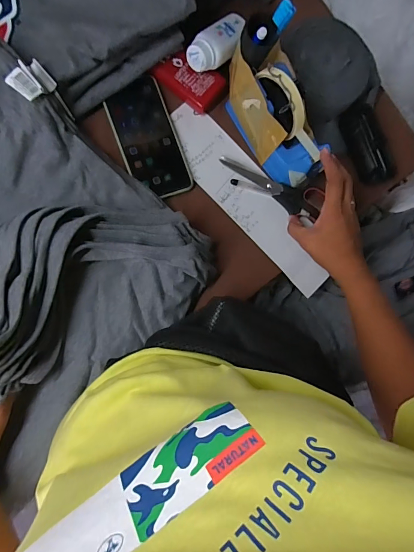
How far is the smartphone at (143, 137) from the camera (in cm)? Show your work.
Opposite edges: (127, 85), (169, 197)
Actual size parallel to the image plane ≈ 16.1 cm
Size in pixels = √((169 - 127)² + (197 - 85)²) = 120 px
Focal length ≈ 340 px
Depth = focal length · actual size / size in pixels = 340 · 16.1 / 120 = 45.6 cm
